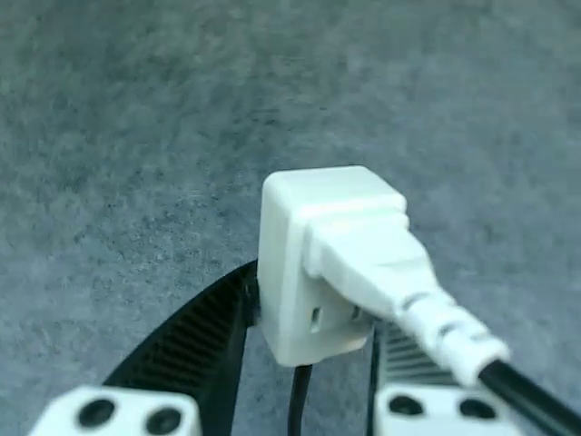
Okay, the white socket block at <304, 228> versus the point at <214, 228>: which one's closer to the camera? Answer in a sentence.
Answer:
Of the point at <214, 228> and the white socket block at <304, 228>, the one nearer the lens is the white socket block at <304, 228>.
distance from camera to the point at <438, 251>? (in millimeters) Answer in a sentence.
Answer:
Measured from the camera, the point at <438, 251> is 162 millimeters away.
how much further back is the point at <81, 289> compared to the point at <525, 321>
(in millimeters) Answer in a sentence.
Answer:
The point at <81, 289> is more remote from the camera than the point at <525, 321> by 43 millimeters.
I want to know how far the point at <181, 209> is from the camera. (in millimeters) Tell me briefly.
Answer:
The point at <181, 209> is at a depth of 184 millimeters.
Depth of the point at <8, 396> minus depth of the point at <89, 115>? (in millimeters) Answer in a sentence.
Answer:
The extra depth of the point at <8, 396> over the point at <89, 115> is 36 millimeters.
